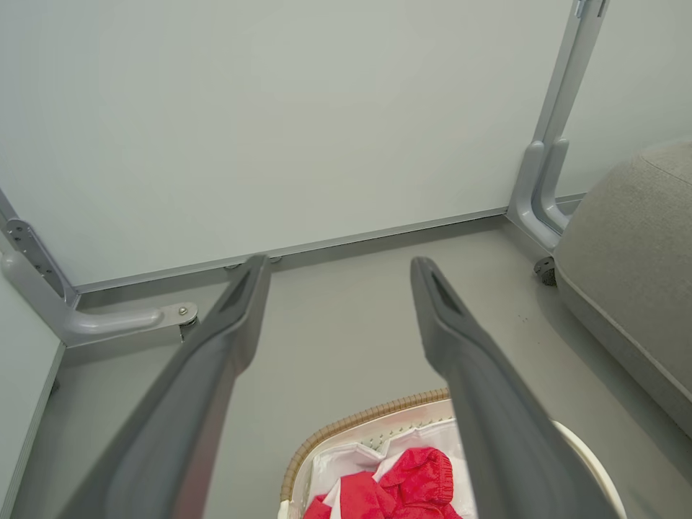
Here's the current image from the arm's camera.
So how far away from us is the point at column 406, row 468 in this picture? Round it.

42 centimetres

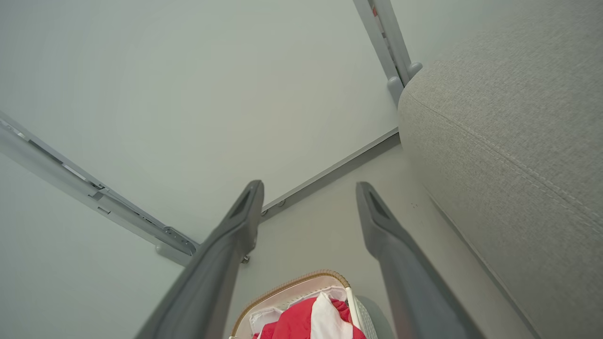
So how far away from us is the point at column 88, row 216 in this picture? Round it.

66 centimetres

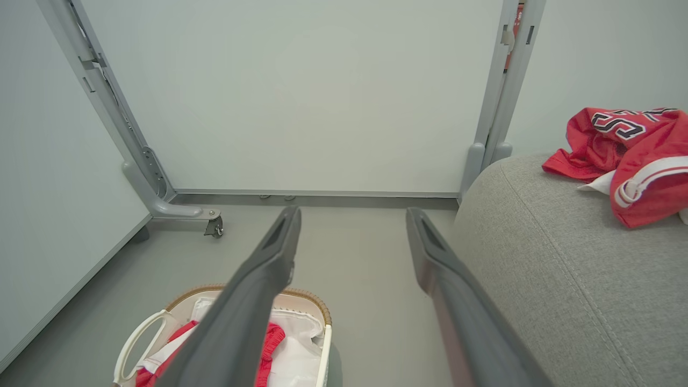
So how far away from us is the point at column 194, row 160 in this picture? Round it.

82 centimetres

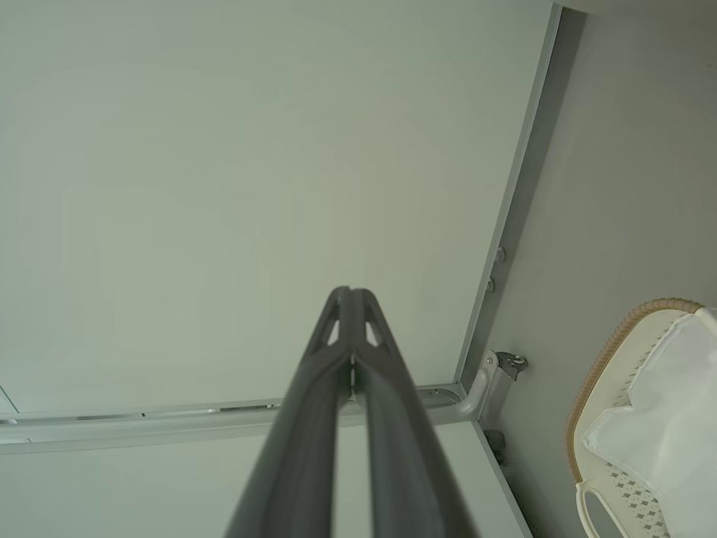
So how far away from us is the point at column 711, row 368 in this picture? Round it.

40 centimetres

